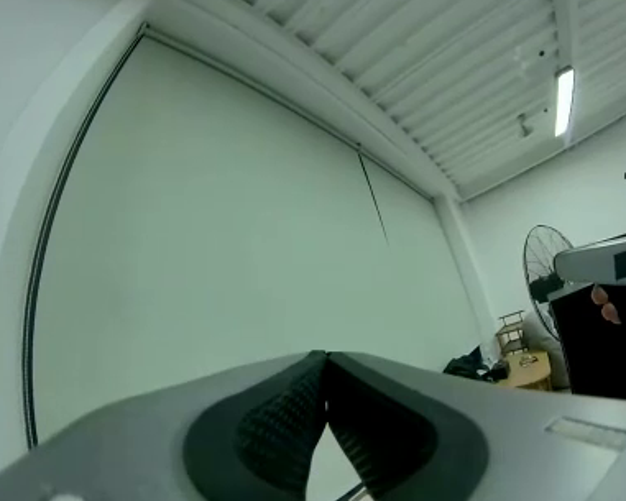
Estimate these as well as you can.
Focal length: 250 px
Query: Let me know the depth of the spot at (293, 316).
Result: Approximately 91.3 cm.
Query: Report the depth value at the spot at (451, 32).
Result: Approximately 127.1 cm.
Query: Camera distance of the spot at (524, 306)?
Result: Approximately 274.3 cm.
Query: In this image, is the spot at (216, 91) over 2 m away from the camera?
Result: Nope.
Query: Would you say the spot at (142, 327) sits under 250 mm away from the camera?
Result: Nope.
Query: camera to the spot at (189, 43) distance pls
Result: Approximately 95.6 cm.
